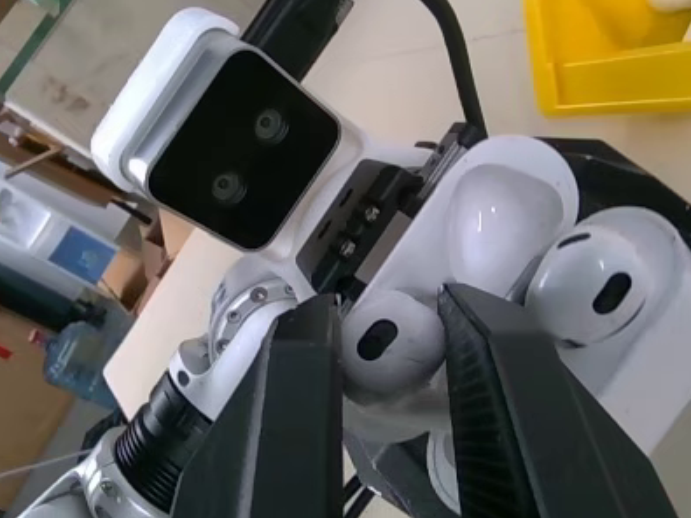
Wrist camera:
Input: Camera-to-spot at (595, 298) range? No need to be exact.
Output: about 4 in
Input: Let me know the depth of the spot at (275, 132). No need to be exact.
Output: about 7 in
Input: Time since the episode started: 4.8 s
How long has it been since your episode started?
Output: It has been 4.8 seconds since the episode started.
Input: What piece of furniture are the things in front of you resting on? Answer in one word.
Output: Table
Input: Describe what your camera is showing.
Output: My dark gripper fingers are around a glossy white rounded piece with a black oval mark, beside a white robot with a black two-lens face, with a yellow bin and a cluttered room beyond.
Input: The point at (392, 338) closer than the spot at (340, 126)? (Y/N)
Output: Y
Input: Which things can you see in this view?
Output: I can see dark gripper fingers, glossy white rounded pieces with black oval marks, a white robot with a black two-lens face, a yellow bin, a clear blue water bottle and some cardboard boxes.
